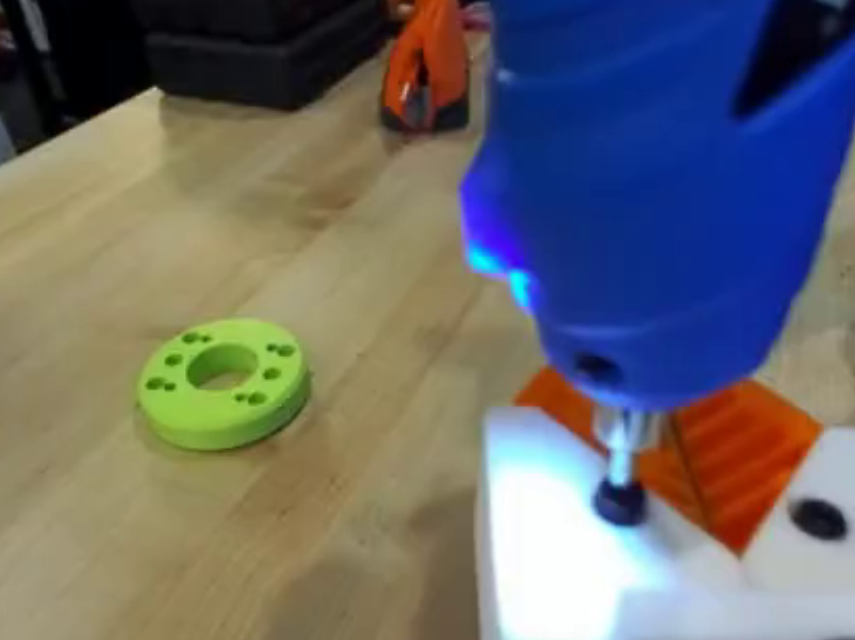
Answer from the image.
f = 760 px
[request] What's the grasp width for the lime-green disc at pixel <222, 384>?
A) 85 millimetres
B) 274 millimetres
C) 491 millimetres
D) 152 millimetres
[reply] A
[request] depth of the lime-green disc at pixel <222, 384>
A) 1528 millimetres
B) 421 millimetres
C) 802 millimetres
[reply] B
